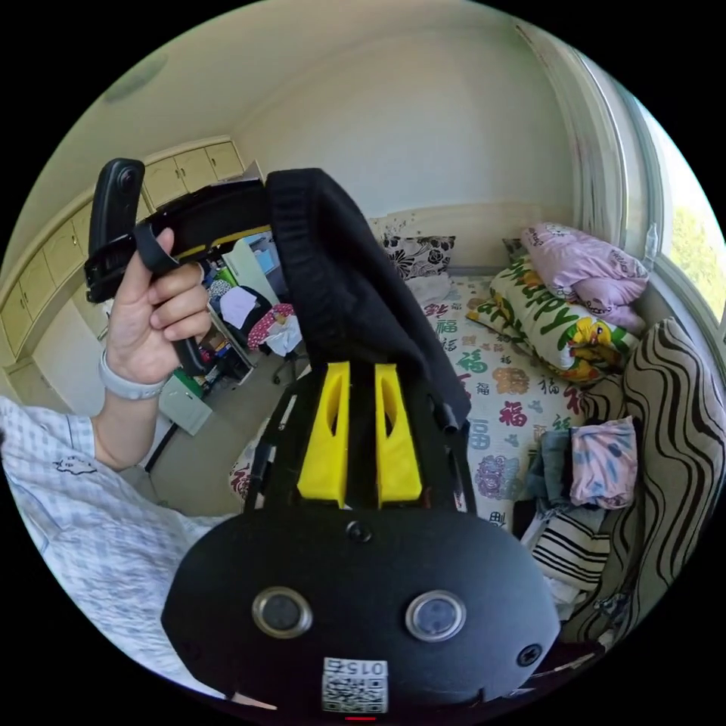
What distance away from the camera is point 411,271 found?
1.529 meters

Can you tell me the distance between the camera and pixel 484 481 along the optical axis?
571 mm

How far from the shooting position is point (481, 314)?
1.083 metres

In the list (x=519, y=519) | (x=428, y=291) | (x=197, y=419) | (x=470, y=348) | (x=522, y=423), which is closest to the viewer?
(x=519, y=519)

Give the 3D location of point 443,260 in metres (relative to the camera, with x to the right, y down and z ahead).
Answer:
(0.624, -0.824, 1.439)

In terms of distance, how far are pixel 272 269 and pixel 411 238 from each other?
66.92 inches

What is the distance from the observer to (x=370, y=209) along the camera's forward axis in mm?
1612

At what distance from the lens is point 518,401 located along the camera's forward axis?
28.58 inches

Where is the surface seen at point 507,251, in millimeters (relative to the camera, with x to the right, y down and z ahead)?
(1071, -859, 1210)

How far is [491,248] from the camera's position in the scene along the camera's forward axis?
1321 millimetres

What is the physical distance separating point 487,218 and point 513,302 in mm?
876

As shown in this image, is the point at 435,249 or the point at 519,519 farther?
the point at 435,249

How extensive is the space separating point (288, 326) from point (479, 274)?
1.568m

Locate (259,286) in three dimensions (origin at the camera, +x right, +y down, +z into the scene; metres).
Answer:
(-1.144, -0.923, 2.150)

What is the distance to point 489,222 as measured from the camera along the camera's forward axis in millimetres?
1221

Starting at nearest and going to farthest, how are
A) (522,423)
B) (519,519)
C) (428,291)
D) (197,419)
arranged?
(519,519)
(522,423)
(428,291)
(197,419)

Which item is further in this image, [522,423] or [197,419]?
[197,419]

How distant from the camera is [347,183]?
59.01 inches

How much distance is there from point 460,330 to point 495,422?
57.1 centimetres

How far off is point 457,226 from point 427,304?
74.6 centimetres

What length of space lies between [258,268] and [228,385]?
1396 mm

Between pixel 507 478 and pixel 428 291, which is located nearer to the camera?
pixel 507 478

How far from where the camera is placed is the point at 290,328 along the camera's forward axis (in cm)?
154.4
